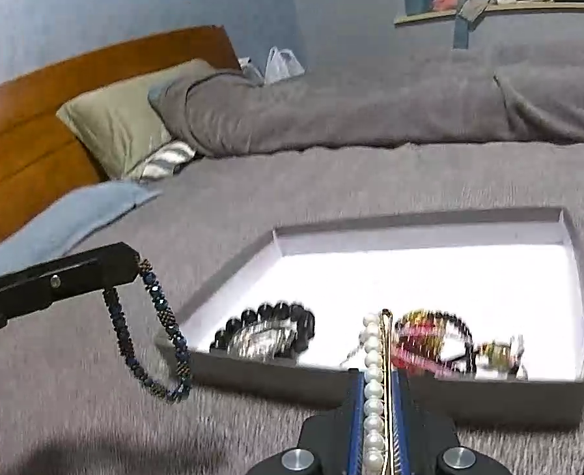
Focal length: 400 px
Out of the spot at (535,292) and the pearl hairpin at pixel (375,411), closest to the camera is the pearl hairpin at pixel (375,411).
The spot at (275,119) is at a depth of 101cm.
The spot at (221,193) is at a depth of 79cm.
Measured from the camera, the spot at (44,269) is 16cm away.
